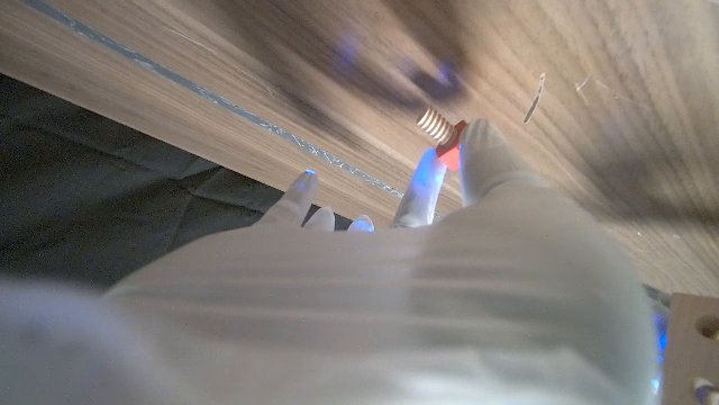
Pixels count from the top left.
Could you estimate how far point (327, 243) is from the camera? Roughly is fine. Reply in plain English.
The distance from the camera to point (327, 243) is 7 cm.
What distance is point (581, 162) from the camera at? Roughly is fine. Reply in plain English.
Judging by eye, point (581, 162) is 17 cm from the camera.
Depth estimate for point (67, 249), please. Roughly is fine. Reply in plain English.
The depth at point (67, 249) is 35 cm.
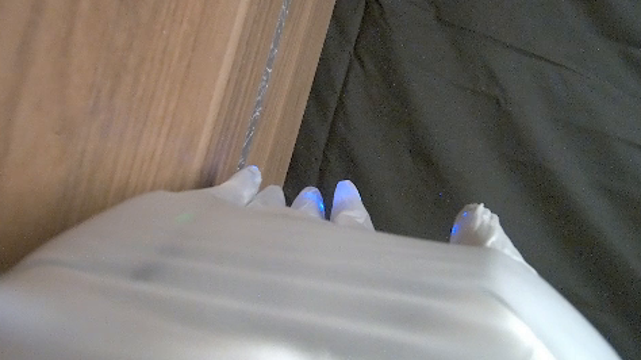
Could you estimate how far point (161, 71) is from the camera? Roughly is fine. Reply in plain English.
The distance from the camera to point (161, 71) is 12 cm.
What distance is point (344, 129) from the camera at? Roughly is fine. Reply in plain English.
Judging by eye, point (344, 129) is 51 cm from the camera.
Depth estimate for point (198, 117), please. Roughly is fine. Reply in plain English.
The depth at point (198, 117) is 16 cm.
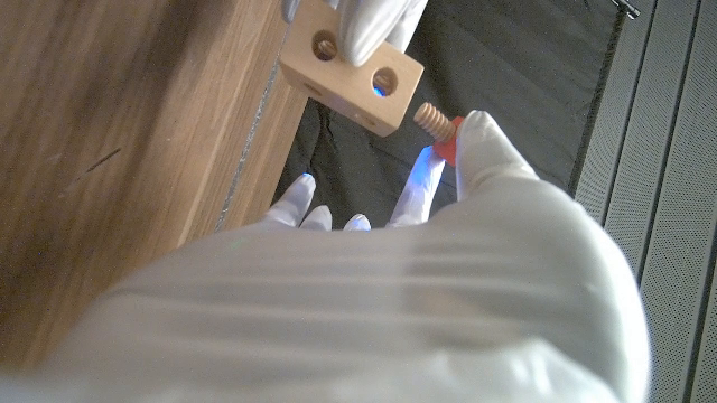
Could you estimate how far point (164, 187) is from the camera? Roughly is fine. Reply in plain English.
The distance from the camera to point (164, 187) is 19 cm.
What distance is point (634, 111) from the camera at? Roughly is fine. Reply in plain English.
Judging by eye, point (634, 111) is 134 cm from the camera.
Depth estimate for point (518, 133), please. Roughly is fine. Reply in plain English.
The depth at point (518, 133) is 72 cm.
